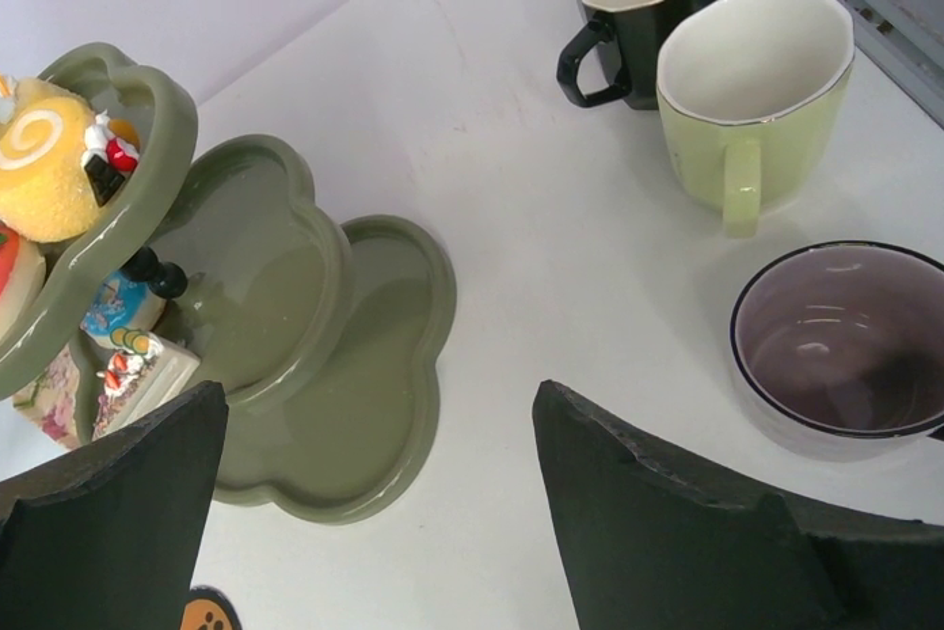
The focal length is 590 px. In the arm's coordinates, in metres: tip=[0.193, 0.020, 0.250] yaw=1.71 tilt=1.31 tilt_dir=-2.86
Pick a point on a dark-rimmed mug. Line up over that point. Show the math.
Dark-rimmed mug: at (845, 340)
Spot straight below the gripper: (572, 490)
Error right in the image ~ 0.152 m
Error up in the image ~ 0.067 m
Image right, in the arm's axes = (cos(yaw), sin(yaw)) = (cos(1.71), sin(1.71)) = (-0.139, 0.990)
Image up, in the arm's axes = (-sin(yaw), cos(yaw)) = (-0.990, -0.139)
Move = error right * image right + error up * image up = 0.152 * (-0.139, 0.990) + 0.067 * (-0.990, -0.139) = (-0.087, 0.141) m
Target = tip + move = (0.193, 0.020) + (-0.087, 0.141) = (0.106, 0.161) m
Length of the move = sqrt((-0.087)**2 + 0.141**2) = 0.166 m
Lined up already (within 0.02 m)? 0.166 >= 0.02, so no
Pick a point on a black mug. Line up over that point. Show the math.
Black mug: at (620, 54)
Spot straight below the gripper: (572, 490)
Error right in the image ~ 0.072 m
Error up in the image ~ 0.257 m
Image right, in the arm's axes = (cos(yaw), sin(yaw)) = (cos(1.71), sin(1.71)) = (-0.139, 0.990)
Image up, in the arm's axes = (-sin(yaw), cos(yaw)) = (-0.990, -0.139)
Move = error right * image right + error up * image up = 0.072 * (-0.139, 0.990) + 0.257 * (-0.990, -0.139) = (-0.264, 0.036) m
Target = tip + move = (0.193, 0.020) + (-0.264, 0.036) = (-0.071, 0.056) m
Length of the move = sqrt((-0.264)**2 + 0.036**2) = 0.266 m
Lined up already (within 0.02 m)? 0.266 >= 0.02, so no
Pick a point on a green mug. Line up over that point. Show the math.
Green mug: at (757, 95)
Spot straight below the gripper: (572, 490)
Error right in the image ~ 0.137 m
Error up in the image ~ 0.201 m
Image right, in the arm's axes = (cos(yaw), sin(yaw)) = (cos(1.71), sin(1.71)) = (-0.139, 0.990)
Image up, in the arm's axes = (-sin(yaw), cos(yaw)) = (-0.990, -0.139)
Move = error right * image right + error up * image up = 0.137 * (-0.139, 0.990) + 0.201 * (-0.990, -0.139) = (-0.218, 0.108) m
Target = tip + move = (0.193, 0.020) + (-0.218, 0.108) = (-0.025, 0.128) m
Length of the move = sqrt((-0.218)**2 + 0.108**2) = 0.243 m
Lined up already (within 0.02 m)? 0.243 >= 0.02, so no
